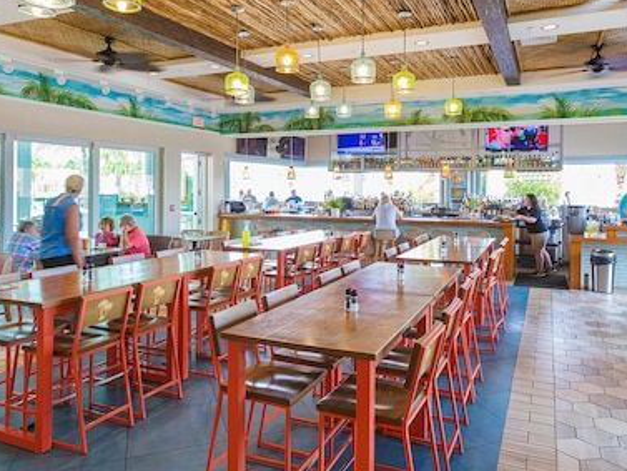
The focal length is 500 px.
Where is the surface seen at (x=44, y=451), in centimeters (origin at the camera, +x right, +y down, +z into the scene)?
(-152, 122, 298)

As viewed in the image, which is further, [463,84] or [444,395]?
[463,84]

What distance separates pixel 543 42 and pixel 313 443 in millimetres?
5399

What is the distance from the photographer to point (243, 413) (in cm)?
233

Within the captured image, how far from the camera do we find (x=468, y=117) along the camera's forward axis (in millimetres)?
8962

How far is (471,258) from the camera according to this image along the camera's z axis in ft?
15.5

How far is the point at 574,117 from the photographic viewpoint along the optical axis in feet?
26.4

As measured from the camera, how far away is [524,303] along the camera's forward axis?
6.79m

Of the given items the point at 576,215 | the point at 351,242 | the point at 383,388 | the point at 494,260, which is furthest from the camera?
the point at 576,215

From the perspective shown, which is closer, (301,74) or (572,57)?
(572,57)

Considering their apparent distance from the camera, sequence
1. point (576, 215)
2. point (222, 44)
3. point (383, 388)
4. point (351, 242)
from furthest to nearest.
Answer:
point (576, 215), point (351, 242), point (222, 44), point (383, 388)

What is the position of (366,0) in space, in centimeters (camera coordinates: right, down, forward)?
(55, -241, 503)

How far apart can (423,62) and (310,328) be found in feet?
20.1

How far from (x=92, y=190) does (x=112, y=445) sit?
6.18 meters

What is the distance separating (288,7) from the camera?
5287 millimetres

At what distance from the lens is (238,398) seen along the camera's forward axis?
7.55ft

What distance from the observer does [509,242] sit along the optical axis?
8358 millimetres

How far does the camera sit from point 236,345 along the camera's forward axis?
230 centimetres

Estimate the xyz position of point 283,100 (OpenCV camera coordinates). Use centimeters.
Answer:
(-60, -277, 1020)

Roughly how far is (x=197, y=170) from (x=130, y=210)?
79.2 inches

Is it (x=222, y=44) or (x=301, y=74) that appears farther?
(x=301, y=74)

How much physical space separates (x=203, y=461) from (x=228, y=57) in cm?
536

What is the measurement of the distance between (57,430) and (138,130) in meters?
6.69
